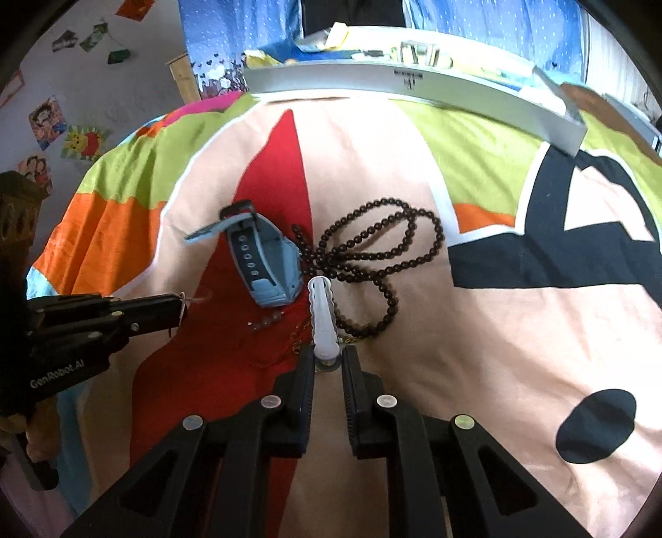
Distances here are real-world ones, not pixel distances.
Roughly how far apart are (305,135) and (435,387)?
0.722ft

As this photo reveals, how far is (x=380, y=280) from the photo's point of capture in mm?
171

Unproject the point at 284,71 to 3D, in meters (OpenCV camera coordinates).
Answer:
(-0.040, -0.208, 0.176)

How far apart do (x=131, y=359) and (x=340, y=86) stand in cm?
28.6

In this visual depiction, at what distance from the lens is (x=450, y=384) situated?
120 mm

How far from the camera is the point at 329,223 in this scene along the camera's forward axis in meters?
0.194

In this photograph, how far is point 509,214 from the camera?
0.468ft

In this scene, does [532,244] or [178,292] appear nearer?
[532,244]

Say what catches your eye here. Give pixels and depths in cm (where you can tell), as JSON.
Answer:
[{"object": "long silver case", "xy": [413, 83], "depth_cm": 14.8}, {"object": "dark bead necklace", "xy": [372, 248]}, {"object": "white wavy hair clip", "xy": [322, 306], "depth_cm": 13.9}, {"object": "bedspread", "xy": [516, 331], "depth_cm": 12.9}, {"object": "fine gold chain", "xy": [297, 338]}]

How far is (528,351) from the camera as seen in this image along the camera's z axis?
0.122 meters

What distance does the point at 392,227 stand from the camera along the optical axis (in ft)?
0.580

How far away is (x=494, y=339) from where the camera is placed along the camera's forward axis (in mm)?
133

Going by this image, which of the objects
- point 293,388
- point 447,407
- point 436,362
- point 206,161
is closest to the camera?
point 293,388

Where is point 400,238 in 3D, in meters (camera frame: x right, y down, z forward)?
(0.052, -0.036, 0.174)

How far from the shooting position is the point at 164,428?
117 millimetres

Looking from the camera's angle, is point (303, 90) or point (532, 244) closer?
point (532, 244)

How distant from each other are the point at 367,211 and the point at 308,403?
0.485ft

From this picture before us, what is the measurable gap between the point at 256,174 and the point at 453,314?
7.62 inches
